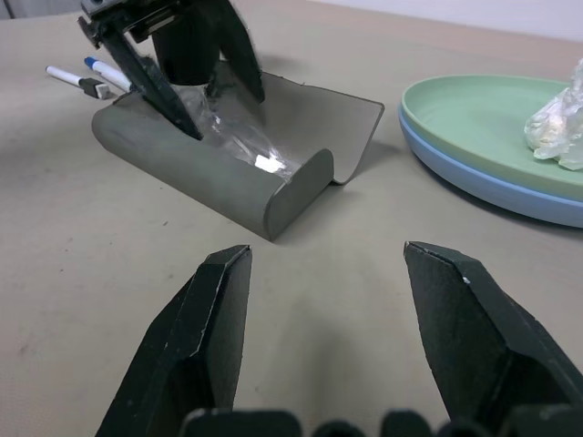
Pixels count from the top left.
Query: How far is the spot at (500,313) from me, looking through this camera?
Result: Roughly 6.5 centimeters from the viewpoint.
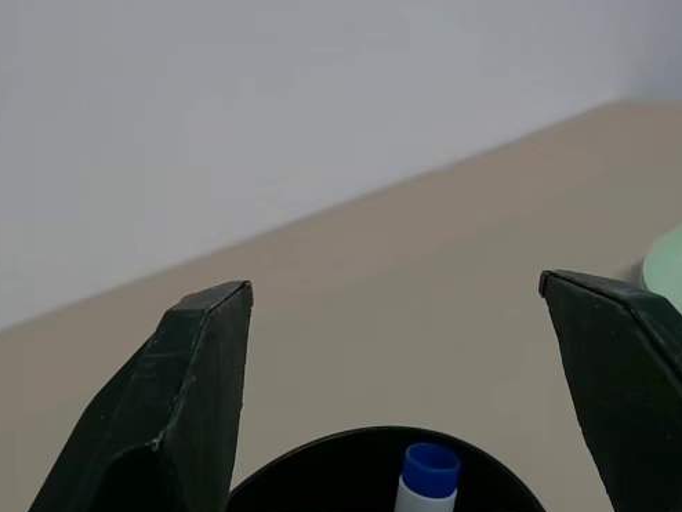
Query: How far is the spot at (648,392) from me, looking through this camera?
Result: Roughly 7.0 centimeters from the viewpoint.
